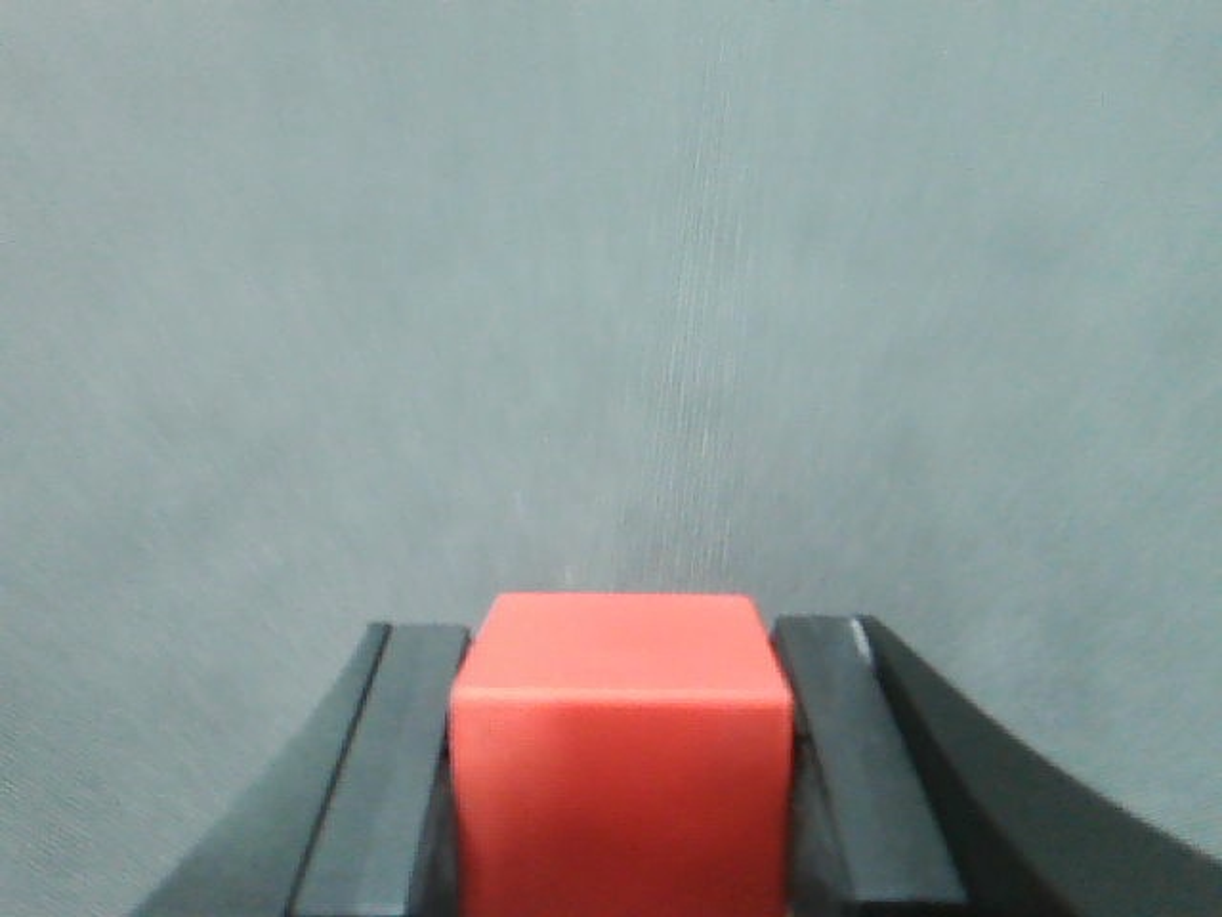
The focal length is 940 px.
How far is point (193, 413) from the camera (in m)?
0.339
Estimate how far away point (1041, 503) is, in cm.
30.3
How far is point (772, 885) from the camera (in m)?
0.095
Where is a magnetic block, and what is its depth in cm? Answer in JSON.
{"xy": [621, 725], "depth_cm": 9.1}
